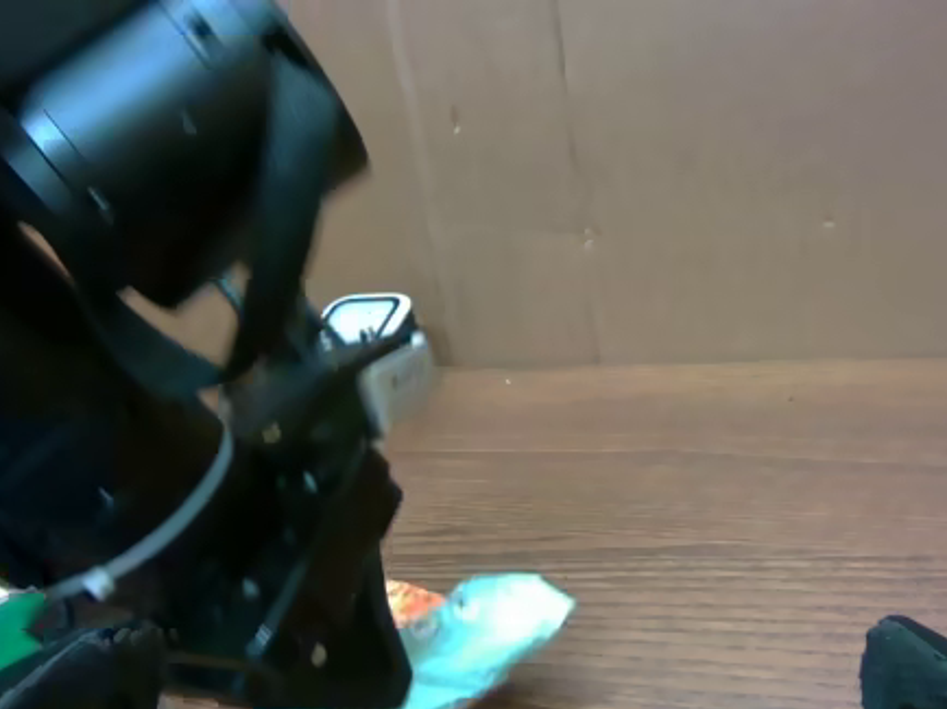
Report fingertip-to-green pack at (x=487, y=622) range. Use centimeters.
About 20.2 centimetres

